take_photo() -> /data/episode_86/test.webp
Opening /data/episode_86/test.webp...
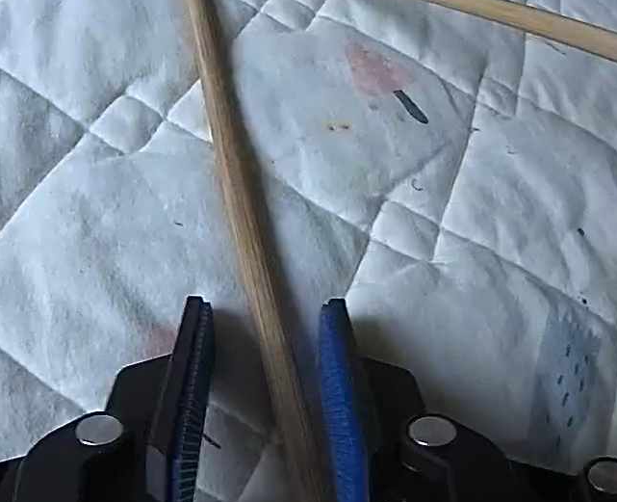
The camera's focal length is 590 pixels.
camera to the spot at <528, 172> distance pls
About 17.7cm
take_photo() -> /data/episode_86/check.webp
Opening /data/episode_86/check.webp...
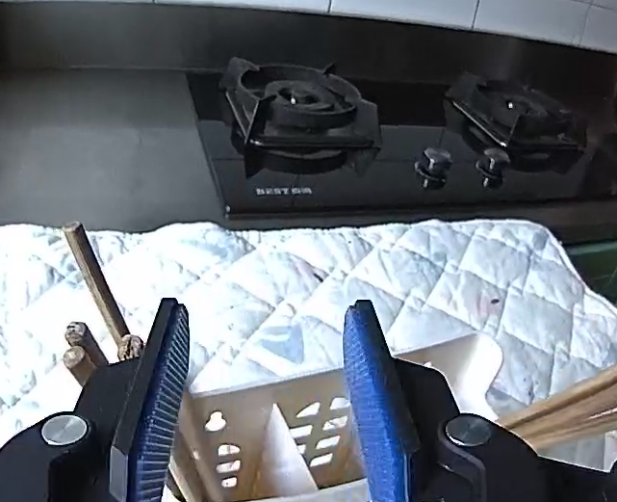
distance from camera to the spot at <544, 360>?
About 52.1cm
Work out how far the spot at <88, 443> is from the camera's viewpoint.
About 7.8cm
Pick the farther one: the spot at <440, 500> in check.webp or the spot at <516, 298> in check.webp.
The spot at <516, 298> in check.webp
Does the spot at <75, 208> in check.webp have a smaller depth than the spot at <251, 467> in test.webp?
No
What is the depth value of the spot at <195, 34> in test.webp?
About 16.9cm
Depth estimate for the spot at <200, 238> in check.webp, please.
About 57.8cm
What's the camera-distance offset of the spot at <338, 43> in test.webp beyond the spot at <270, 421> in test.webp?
About 6.6cm
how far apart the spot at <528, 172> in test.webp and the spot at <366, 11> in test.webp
About 8.3cm
